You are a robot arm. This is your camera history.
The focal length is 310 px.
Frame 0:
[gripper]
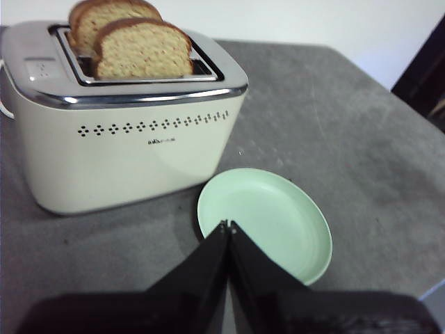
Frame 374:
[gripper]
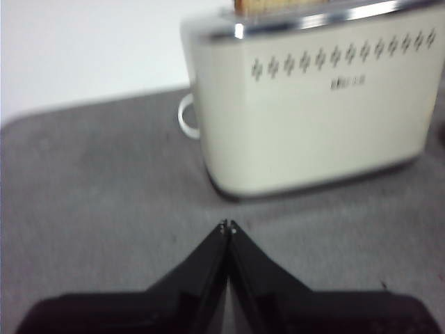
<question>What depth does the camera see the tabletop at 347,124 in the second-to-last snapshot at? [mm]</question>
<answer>783 millimetres from the camera.</answer>
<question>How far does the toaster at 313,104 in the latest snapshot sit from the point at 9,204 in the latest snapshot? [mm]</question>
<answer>They're about 385 millimetres apart.</answer>
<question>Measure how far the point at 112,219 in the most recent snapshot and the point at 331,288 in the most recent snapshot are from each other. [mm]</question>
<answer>They're about 236 millimetres apart.</answer>
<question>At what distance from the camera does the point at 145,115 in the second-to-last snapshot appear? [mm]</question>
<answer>Its depth is about 316 millimetres.</answer>
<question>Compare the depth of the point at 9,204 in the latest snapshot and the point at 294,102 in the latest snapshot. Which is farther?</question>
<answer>That's the point at 9,204 in the latest snapshot.</answer>
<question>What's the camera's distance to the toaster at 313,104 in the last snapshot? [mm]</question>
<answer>Estimated at 280 millimetres.</answer>
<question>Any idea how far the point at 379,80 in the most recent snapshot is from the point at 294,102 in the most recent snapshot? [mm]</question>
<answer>I'd say 80 millimetres.</answer>
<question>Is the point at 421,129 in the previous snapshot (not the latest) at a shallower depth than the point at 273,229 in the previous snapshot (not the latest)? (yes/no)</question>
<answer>No.</answer>
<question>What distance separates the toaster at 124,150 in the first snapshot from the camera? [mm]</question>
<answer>The toaster at 124,150 in the first snapshot sits about 336 millimetres away.</answer>
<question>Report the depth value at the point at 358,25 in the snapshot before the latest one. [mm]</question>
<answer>About 1208 millimetres from the camera.</answer>
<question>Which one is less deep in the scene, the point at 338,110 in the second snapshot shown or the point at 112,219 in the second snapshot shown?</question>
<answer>The nearer one is the point at 338,110 in the second snapshot shown.</answer>
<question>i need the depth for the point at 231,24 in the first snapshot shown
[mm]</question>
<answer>Looks like 924 millimetres.</answer>
